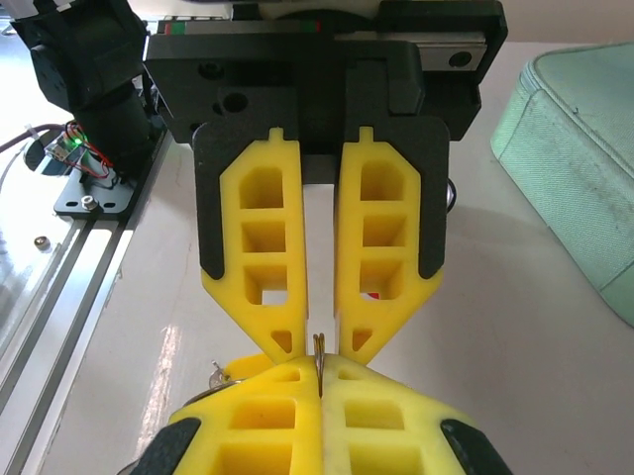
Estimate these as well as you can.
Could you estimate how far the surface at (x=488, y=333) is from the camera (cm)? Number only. 28.6
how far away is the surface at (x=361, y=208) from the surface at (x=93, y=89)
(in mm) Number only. 306
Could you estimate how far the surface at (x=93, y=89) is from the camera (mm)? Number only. 310
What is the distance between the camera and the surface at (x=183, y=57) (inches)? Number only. 3.9
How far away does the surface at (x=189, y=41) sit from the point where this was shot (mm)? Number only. 100
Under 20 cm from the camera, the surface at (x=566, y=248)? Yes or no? no
